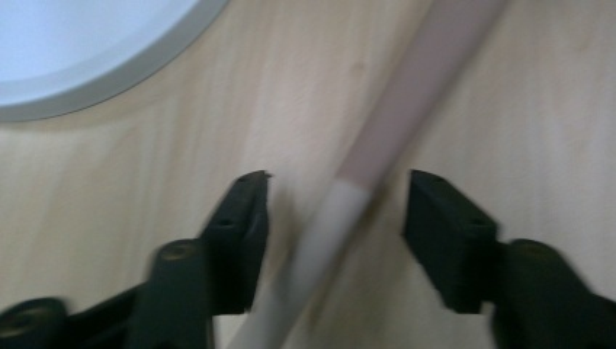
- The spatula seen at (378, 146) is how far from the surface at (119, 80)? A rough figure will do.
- around 10 cm
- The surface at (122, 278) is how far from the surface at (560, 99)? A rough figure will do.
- around 17 cm
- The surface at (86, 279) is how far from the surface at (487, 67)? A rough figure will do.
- around 17 cm
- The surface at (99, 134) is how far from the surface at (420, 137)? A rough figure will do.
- around 13 cm
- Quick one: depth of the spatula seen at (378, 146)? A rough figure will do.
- around 9 cm
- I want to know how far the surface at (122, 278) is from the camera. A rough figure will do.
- around 11 cm
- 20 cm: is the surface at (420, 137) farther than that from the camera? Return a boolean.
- false
